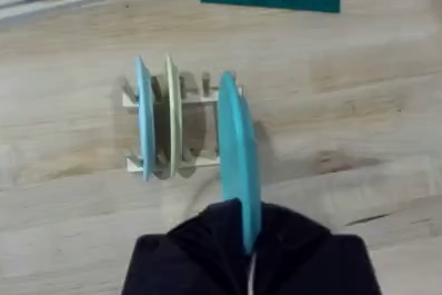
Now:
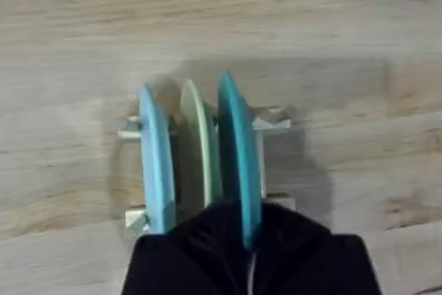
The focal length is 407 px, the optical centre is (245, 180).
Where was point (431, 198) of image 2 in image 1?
[353, 150]
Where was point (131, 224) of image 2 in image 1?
[132, 171]
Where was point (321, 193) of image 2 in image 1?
[269, 147]
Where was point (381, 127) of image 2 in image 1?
[310, 100]
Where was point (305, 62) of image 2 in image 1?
[253, 58]
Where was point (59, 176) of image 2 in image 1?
[82, 137]
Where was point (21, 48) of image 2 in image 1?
[60, 54]
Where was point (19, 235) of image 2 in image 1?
[52, 179]
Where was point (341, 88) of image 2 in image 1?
[279, 74]
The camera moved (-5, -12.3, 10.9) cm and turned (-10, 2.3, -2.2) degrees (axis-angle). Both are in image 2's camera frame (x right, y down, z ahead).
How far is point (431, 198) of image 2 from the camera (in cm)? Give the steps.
Same point in image 1: (353, 150)
Lens distortion: small
With the camera's turn undone = (353, 150) rotated by (10, -2.3, 2.2) degrees = (341, 82)
Disparity in y = 82 - 198 = -116 px
Pixels from centre = 82 - 180 = -98 px
Depth = (focal length * move down - pixels from centre * move ahead) / disparity = (407 * (-12.3) - (-98) * 10.9) / (-116) = (-5006.1 - (-1068.2)) / (-116) = -3937.9 / (-116) = 33.9 cm
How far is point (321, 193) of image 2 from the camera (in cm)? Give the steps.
Same point in image 1: (269, 147)
Lens distortion: small
With the camera's turn undone = (269, 147) rotated by (10, -2.3, 2.2) degrees = (256, 75)
Disparity in y = 75 - 193 = -118 px
Pixels from centre = 75 - 180 = -105 px
Depth = (focal length * move down - pixels from centre * move ahead) / disparity = (407 * (-12.3) - (-105) * 10.9) / (-118) = (-5006.1 - (-1144.5)) / (-118) = -3861.6 / (-118) = 32.7 cm
